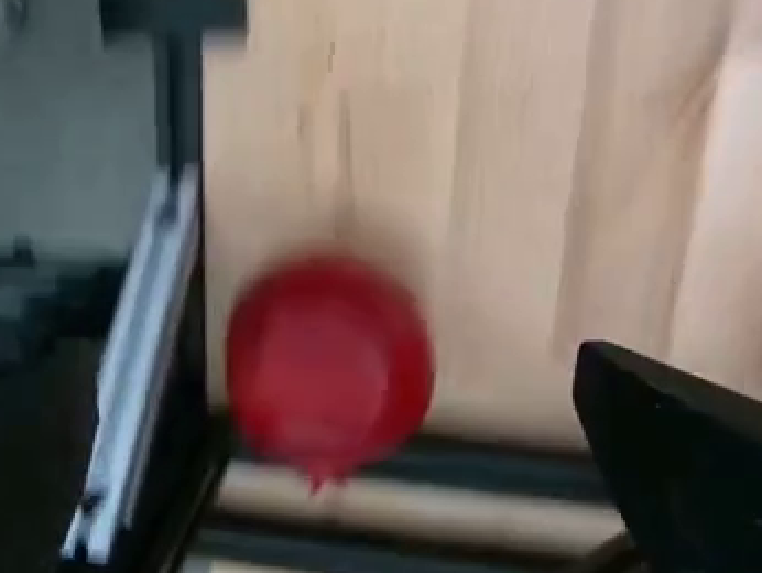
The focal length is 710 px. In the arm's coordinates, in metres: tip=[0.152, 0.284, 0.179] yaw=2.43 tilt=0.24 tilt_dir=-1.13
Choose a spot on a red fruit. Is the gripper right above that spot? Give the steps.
Red fruit: pixel (327, 336)
Spot straight below the gripper: (408, 172)
Error right in the picture ≈ -0.021 m
Error up in the picture ≈ -0.047 m
Picture right, in the arm's axes = (cos(yaw), sin(yaw)) = (cos(2.43), sin(2.43)) = (-0.757, 0.653)
Picture up, in the arm's axes = (-sin(yaw), cos(yaw)) = (-0.653, -0.757)
Move = error right * picture right + error up * picture up = -0.021 * (-0.757, 0.653) + (-0.047) * (-0.653, -0.757) = (0.047, 0.022) m
Goal = tip + move = (0.152, 0.284) + (0.047, 0.022) = (0.199, 0.306) m
Length of the move = sqrt(0.047^2 + 0.022^2) = 0.052 m
Lined up (within 0.02 m)? 0.052 >= 0.02, so no
